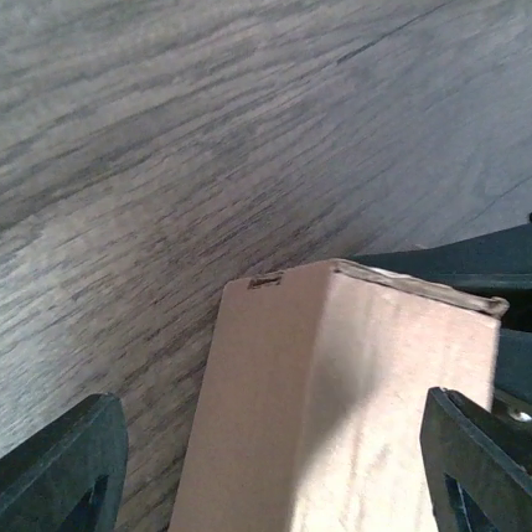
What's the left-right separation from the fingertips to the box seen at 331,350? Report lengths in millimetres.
Right: 12 mm
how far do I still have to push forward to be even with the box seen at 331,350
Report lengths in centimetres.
Approx. 1.4 cm
